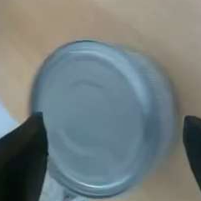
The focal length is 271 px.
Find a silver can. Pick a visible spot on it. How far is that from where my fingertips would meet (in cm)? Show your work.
Where the fingertips would meet: at (119, 126), depth ≈ 10.9 cm
Silver can: at (103, 128), depth ≈ 12.8 cm
Forward = object depth - fingertip depth = 12.8 - 10.9 = 1.9 cm
Right of the fingertips ≈ -0.6 cm
Down from the fingertips ≈ 0.4 cm
Total distance = √(forward² + right² + down²) = √(1.9² + (-0.6)² + 0.4²) = 2.0 cm
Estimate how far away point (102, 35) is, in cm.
17.8
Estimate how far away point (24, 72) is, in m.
0.22
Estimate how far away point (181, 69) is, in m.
0.15
